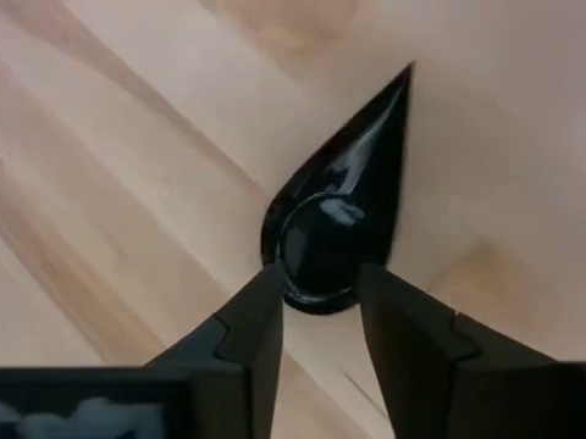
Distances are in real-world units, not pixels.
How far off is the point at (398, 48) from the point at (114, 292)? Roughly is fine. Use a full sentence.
The distance of the point at (114, 292) from the point at (398, 48) is about 7 inches.

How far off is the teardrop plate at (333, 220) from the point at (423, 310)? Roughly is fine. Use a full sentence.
The distance of the point at (423, 310) from the teardrop plate at (333, 220) is about 3 inches.

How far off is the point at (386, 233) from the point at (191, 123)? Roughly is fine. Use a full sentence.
The distance of the point at (191, 123) from the point at (386, 233) is about 4 inches.

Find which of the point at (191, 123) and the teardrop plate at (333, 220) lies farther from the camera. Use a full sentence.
When the point at (191, 123) and the teardrop plate at (333, 220) are compared by camera distance, the farther is the point at (191, 123).

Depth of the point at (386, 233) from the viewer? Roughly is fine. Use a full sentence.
The camera sees the point at (386, 233) at a depth of 6 inches.

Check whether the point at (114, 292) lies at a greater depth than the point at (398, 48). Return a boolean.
true

